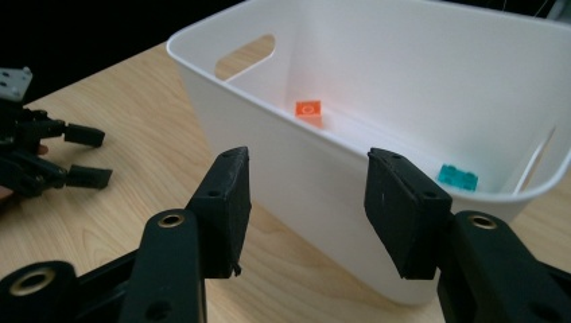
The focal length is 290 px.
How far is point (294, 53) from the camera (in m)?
0.340
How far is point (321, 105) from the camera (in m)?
0.375
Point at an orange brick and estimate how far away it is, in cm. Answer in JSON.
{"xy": [309, 108], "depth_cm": 34.7}
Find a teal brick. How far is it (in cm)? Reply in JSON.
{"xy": [458, 176], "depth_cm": 27.2}
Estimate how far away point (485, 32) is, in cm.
22.1
